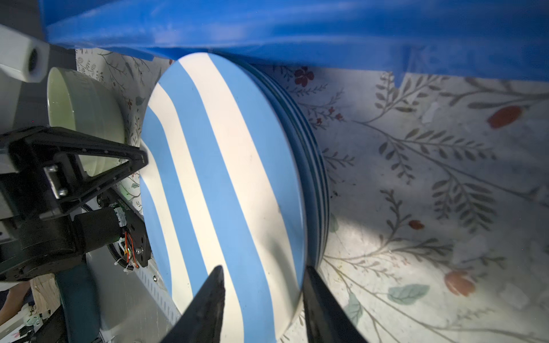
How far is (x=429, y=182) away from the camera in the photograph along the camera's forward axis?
0.339 ft

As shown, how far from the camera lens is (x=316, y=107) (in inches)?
5.26

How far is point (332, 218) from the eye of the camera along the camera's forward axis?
0.448 ft

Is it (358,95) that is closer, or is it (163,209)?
(358,95)

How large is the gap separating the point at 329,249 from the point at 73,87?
13.66 inches

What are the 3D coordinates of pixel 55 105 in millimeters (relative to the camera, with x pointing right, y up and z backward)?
(-343, 95, -315)

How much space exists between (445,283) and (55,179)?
0.283 metres

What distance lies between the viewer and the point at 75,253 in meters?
0.286

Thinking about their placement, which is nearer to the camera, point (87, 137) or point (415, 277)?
point (415, 277)

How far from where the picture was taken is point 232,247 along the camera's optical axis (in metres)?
0.129

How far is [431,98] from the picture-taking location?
99 mm

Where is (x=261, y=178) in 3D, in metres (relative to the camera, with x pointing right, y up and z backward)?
(-0.002, -0.006, -0.108)

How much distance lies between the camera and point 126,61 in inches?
11.35

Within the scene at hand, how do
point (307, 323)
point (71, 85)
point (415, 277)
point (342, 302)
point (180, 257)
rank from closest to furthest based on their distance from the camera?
point (307, 323)
point (415, 277)
point (342, 302)
point (180, 257)
point (71, 85)

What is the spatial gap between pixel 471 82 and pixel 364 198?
0.073 meters

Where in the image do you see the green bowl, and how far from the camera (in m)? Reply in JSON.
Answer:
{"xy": [86, 119], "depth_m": 0.248}

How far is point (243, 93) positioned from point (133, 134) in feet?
0.912

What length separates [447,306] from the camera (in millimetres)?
105
